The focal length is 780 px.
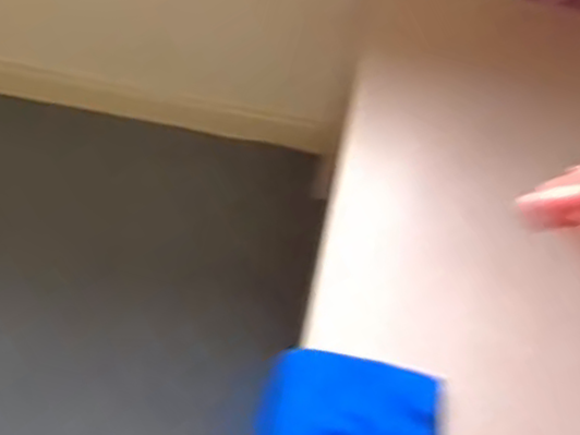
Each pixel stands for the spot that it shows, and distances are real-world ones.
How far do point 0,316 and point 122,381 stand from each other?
203 millimetres

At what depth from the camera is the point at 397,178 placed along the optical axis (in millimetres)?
769

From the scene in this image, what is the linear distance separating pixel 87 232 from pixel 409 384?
67.0 centimetres

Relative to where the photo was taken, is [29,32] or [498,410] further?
[29,32]

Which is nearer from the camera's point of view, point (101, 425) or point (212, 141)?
point (101, 425)

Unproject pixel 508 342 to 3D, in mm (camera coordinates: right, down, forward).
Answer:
(200, 116, 737)

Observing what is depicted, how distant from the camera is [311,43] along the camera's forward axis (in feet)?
3.811

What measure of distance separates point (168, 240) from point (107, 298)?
5.14 inches

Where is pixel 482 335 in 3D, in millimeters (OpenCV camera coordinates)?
(175, 108, 728)

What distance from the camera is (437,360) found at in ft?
2.304

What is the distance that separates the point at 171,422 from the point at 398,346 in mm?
551

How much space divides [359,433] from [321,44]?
0.674 m

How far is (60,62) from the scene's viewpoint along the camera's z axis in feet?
4.154

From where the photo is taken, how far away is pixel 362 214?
0.747 meters

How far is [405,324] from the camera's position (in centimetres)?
71.8

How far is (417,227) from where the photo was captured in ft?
2.495

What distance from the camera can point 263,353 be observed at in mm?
1192

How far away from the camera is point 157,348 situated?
117.3 centimetres

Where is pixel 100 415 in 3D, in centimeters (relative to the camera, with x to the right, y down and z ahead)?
(-27.7, 29.0, 111.0)

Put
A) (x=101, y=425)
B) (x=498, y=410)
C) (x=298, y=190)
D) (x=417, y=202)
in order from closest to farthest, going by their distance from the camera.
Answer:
1. (x=498, y=410)
2. (x=417, y=202)
3. (x=101, y=425)
4. (x=298, y=190)

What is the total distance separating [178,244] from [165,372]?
0.650ft

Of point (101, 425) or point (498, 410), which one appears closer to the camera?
point (498, 410)

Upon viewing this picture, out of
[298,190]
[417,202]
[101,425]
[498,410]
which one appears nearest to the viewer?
[498,410]
